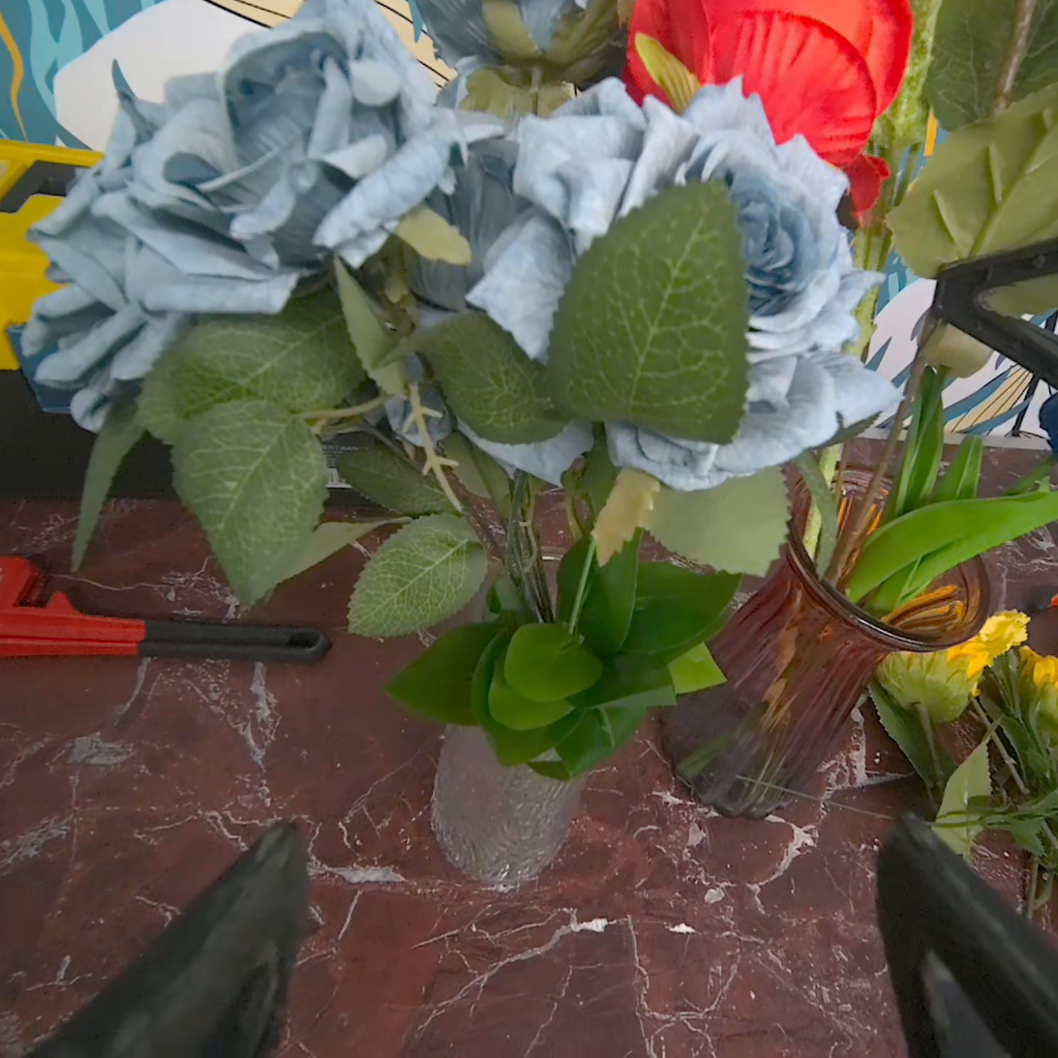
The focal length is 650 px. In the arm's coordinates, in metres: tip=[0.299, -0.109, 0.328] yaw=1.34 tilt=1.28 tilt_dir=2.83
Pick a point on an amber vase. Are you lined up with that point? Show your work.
Amber vase: pixel (802, 682)
Where the gripper would land if lowered straight down: below the picture
Offset right in the picture ≈ 0.157 m
Offset up in the picture ≈ 0.137 m
Picture right, in the arm's axes = (cos(yaw), sin(yaw)) = (cos(1.34), sin(1.34)) = (0.229, 0.973)
Picture up, in the arm's axes = (-sin(yaw), cos(yaw)) = (-0.973, 0.229)
Move = offset right × picture right + offset up × picture up = 0.157 × (0.229, 0.973) + 0.137 × (-0.973, 0.229) = (-0.097, 0.184) m
Target = tip + move = (0.299, -0.109) + (-0.097, 0.184) = (0.202, 0.075) m
Length of the move = √((-0.097)² + 0.184²) = 0.208 m
Lined up (within 0.02 m)? 0.208 ≥ 0.02, so no
